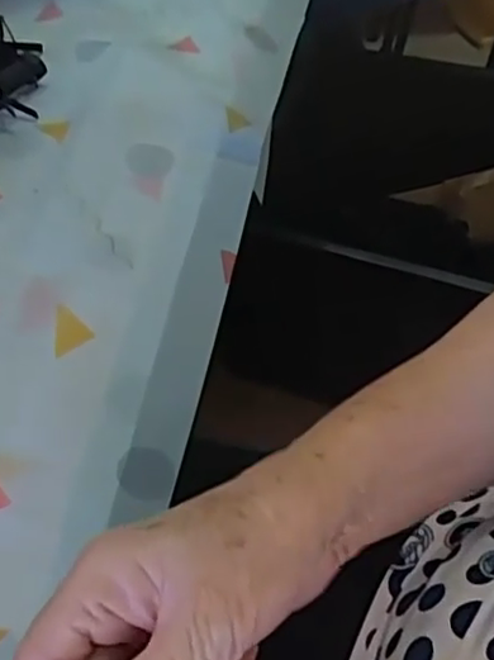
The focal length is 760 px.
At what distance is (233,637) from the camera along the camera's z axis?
9.45 inches

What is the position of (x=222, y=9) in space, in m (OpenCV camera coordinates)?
(-0.022, -0.275, 0.653)

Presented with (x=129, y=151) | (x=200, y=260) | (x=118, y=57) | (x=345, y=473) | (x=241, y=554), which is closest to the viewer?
(x=241, y=554)

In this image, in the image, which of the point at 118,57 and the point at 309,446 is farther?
the point at 118,57

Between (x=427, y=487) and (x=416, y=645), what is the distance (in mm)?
64

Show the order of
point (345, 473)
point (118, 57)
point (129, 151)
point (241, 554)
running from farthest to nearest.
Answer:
point (118, 57)
point (129, 151)
point (345, 473)
point (241, 554)

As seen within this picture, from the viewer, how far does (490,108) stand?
3.644 ft

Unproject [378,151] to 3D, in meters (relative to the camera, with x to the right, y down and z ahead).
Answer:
(0.197, -0.269, 1.159)

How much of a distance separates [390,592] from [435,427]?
0.433 ft

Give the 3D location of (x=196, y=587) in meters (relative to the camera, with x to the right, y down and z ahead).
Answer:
(-0.016, 0.082, 0.242)

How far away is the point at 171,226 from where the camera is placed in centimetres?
48.3

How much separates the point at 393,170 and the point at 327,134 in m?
0.129

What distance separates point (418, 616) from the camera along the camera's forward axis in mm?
322

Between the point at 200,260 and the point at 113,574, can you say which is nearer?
the point at 113,574

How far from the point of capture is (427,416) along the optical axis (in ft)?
0.980

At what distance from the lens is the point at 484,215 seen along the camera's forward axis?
1091mm

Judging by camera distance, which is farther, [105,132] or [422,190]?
[422,190]

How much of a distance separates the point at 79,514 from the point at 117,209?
20.8 cm

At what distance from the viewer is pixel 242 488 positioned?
26.5 cm

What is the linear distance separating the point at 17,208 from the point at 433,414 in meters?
0.324

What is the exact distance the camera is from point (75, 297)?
0.433m

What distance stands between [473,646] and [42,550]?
0.186 meters

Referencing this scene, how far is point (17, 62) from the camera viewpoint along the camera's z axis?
23.05 inches
